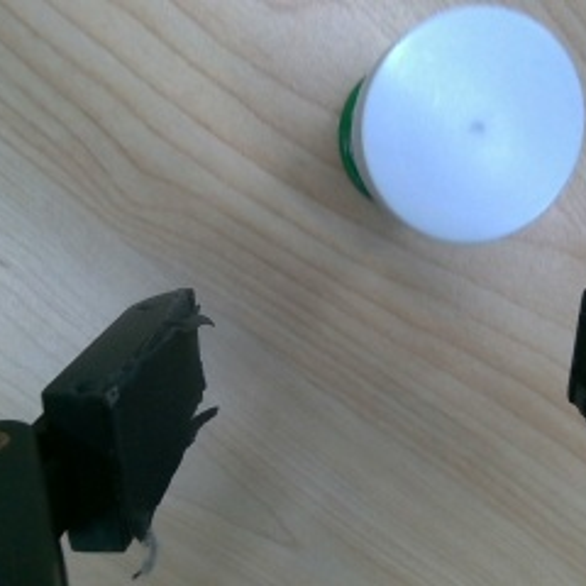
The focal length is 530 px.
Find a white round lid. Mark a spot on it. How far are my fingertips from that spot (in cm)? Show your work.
Where the fingertips would meet: at (385, 323), depth ≈ 11.2 cm
White round lid: at (470, 120), depth ≈ 9.1 cm
Ahead = object depth − fingertip depth = 9.1 − 11.2 = -2.1 cm
Right of the fingertips ≈ 1.3 cm
Down from the fingertips ≈ -3.6 cm
Distance = √(ahead² + right² + down²) = √((-2.1)² + 1.3² + (-3.6)²) = 4.4 cm
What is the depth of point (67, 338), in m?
0.149
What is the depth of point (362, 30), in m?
0.135
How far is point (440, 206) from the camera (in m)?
0.094
